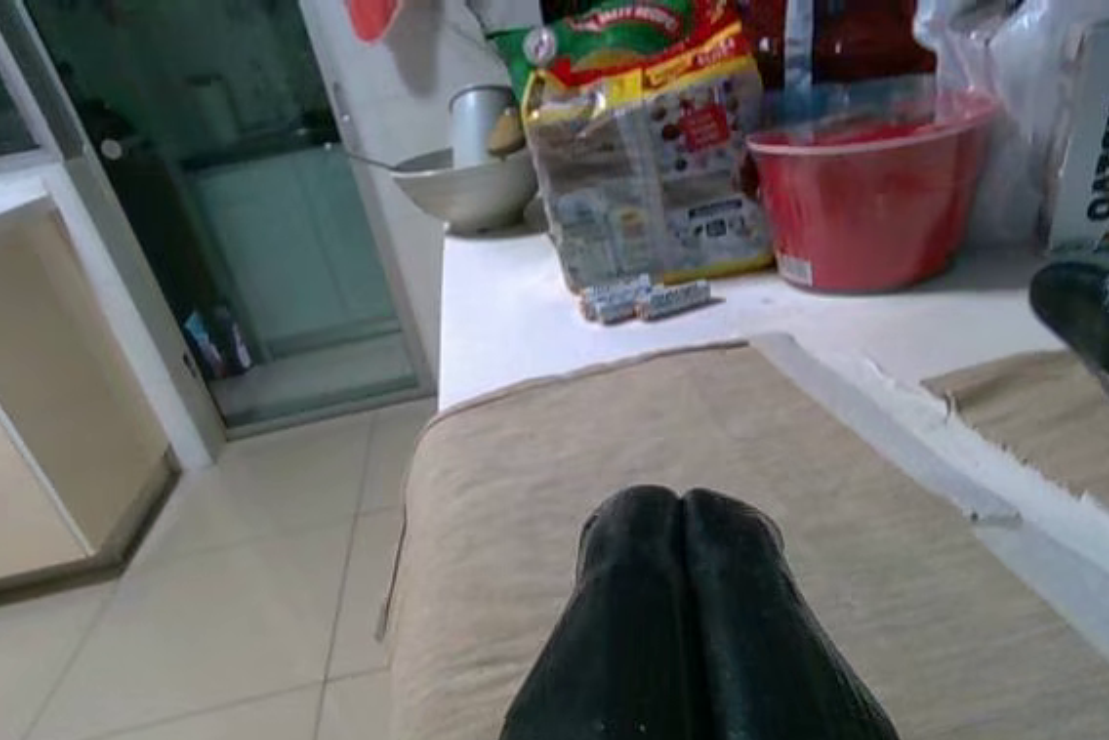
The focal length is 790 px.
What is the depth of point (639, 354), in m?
0.428
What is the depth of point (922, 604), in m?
0.230
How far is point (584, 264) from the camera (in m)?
0.523
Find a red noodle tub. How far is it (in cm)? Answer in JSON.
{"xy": [867, 196], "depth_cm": 42.3}
